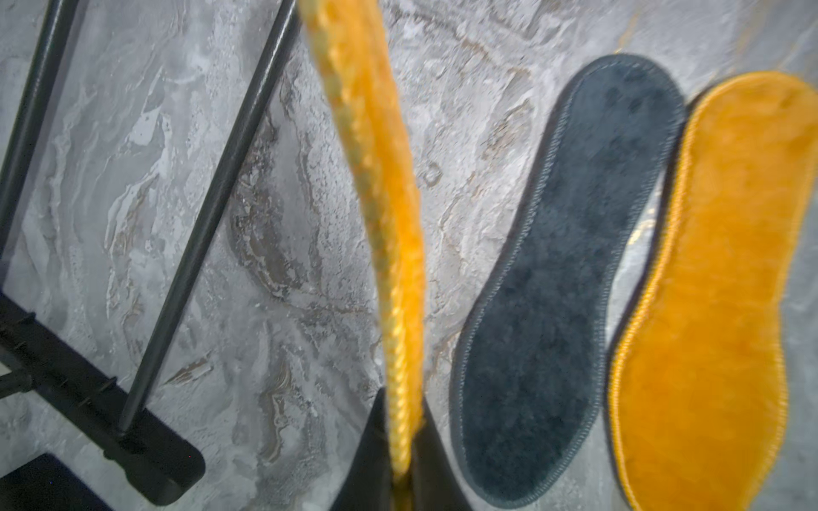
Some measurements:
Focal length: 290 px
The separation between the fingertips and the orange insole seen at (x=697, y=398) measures 17 cm.
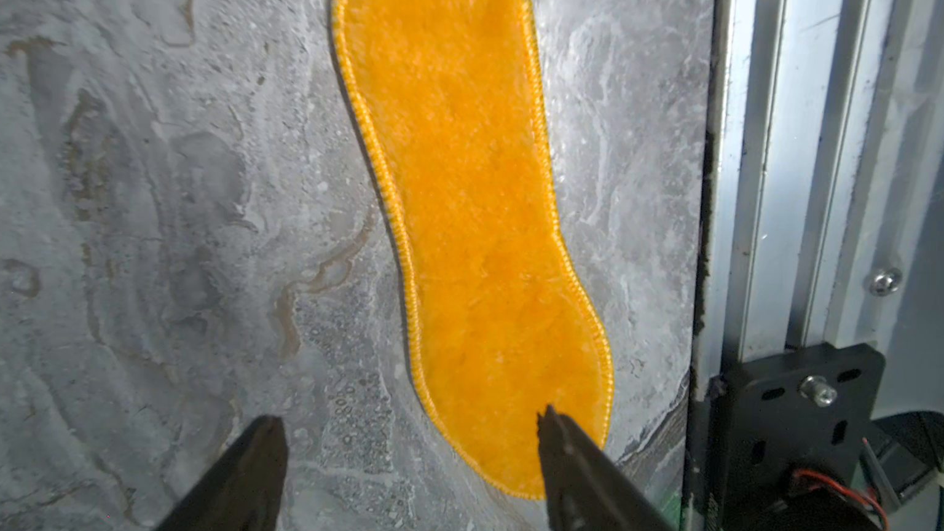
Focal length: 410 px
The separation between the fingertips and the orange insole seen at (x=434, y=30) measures 10 cm.
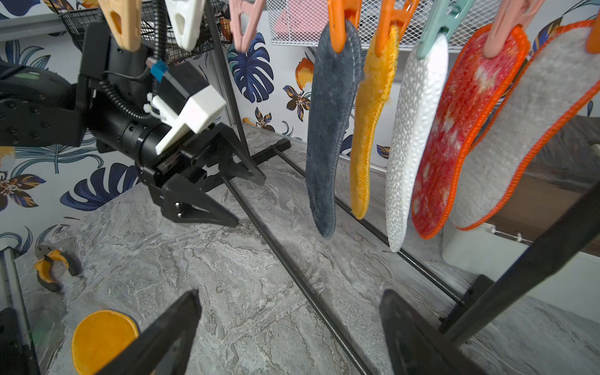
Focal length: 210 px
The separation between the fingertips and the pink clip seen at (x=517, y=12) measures 22 cm.
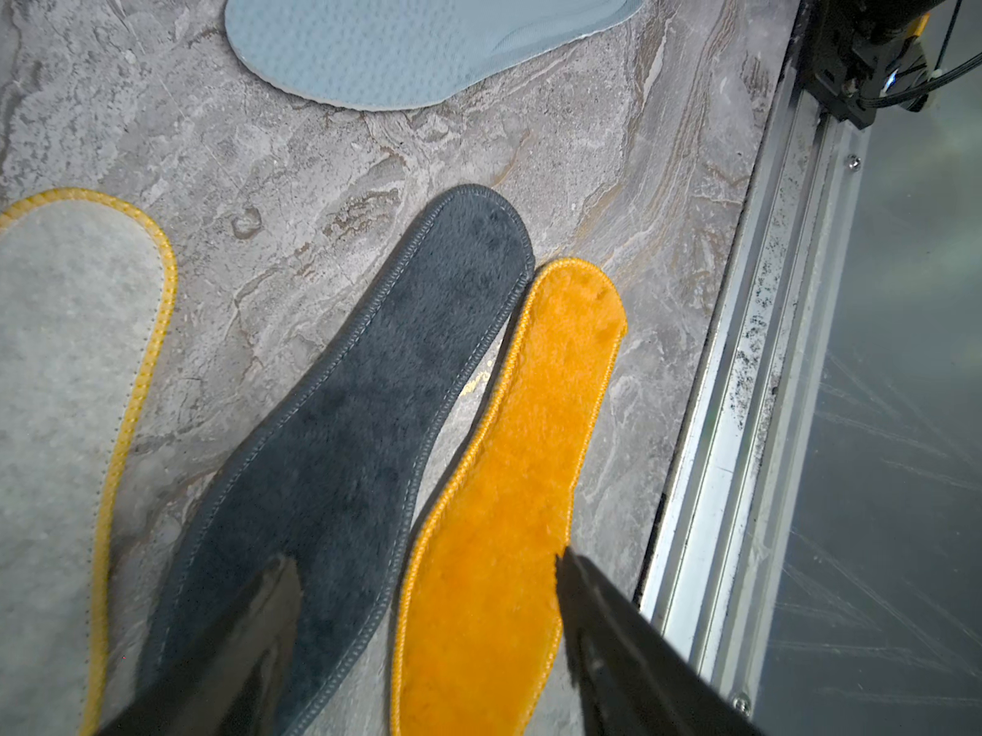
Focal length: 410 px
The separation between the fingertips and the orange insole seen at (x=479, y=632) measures 11 cm.
